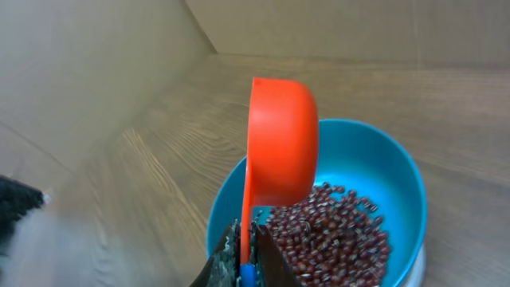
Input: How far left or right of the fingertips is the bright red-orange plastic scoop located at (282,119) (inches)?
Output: Right by 0.4in
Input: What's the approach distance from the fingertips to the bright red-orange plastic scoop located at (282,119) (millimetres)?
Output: 23mm
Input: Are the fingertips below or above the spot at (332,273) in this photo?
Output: Above
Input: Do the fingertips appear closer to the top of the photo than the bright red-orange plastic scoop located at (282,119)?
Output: No
